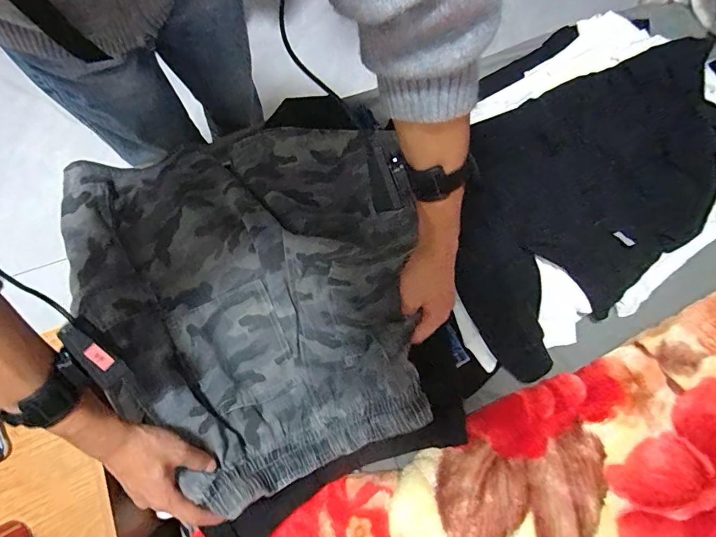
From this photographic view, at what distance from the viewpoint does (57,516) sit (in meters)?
0.507

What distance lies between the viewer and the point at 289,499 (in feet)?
2.038

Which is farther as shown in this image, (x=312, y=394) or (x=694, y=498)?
(x=694, y=498)

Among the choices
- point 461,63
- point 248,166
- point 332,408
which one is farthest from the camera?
point 248,166

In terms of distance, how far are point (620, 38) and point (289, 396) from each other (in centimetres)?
85.8

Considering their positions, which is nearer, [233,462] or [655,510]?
[233,462]

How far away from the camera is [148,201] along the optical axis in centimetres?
60.3

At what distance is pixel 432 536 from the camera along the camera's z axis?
61.7 centimetres

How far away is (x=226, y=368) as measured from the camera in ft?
1.880

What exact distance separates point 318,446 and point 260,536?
6.39 inches

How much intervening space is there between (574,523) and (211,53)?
35.64 inches

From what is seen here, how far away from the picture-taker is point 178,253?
597 millimetres

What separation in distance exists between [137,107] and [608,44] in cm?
84.0

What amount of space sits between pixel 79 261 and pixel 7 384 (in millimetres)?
260

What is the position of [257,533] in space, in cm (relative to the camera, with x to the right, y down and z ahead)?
(-14.2, 36.3, 58.7)

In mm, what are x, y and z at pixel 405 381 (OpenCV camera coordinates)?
(53, 133, 525)

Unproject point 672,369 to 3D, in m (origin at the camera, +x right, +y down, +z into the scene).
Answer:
(0.485, 0.157, 0.741)

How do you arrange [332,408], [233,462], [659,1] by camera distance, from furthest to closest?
1. [659,1]
2. [332,408]
3. [233,462]

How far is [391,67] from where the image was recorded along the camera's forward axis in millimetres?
330

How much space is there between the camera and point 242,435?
0.534 metres

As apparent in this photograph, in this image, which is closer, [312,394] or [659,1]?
[312,394]

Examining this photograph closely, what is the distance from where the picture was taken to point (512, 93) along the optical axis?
0.849m

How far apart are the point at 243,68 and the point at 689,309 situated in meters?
0.850
